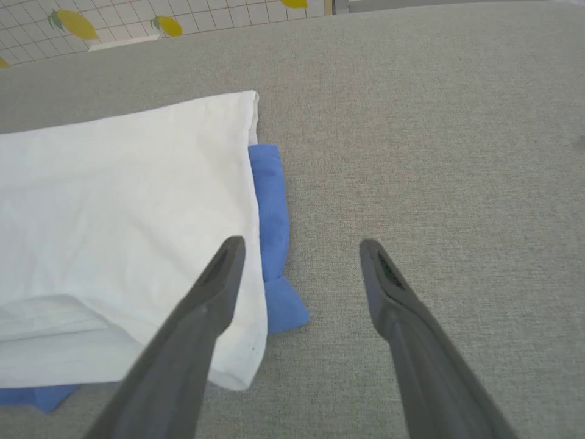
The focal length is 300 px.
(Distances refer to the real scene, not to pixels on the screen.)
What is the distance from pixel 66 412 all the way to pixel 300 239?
0.156m

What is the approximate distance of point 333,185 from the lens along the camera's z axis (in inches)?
7.80

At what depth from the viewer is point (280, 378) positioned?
147mm

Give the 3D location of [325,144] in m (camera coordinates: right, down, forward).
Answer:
(0.024, -0.054, 0.217)

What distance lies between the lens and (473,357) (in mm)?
139

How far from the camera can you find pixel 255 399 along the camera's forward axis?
0.144 metres

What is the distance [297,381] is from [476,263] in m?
0.113

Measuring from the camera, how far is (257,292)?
0.148 meters

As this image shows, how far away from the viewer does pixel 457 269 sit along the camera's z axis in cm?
16.1

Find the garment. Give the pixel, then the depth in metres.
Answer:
(84, 213), 0.202 metres

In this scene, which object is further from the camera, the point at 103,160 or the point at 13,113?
the point at 13,113

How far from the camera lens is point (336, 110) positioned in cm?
23.6

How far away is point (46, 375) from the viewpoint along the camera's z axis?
158 millimetres

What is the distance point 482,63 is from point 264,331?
27.7 cm

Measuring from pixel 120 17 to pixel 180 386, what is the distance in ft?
3.384

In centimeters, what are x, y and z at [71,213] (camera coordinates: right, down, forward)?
(-15.3, -0.4, 20.4)

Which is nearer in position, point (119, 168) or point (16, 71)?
point (119, 168)

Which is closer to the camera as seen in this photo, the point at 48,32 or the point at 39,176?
the point at 39,176
